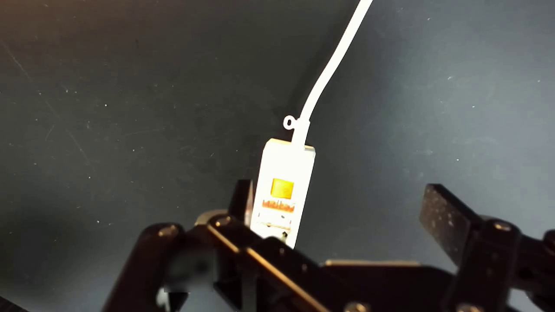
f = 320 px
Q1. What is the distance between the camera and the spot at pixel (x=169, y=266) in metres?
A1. 0.095

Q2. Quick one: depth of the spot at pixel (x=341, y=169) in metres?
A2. 0.338

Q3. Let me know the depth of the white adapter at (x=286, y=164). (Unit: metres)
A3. 0.313

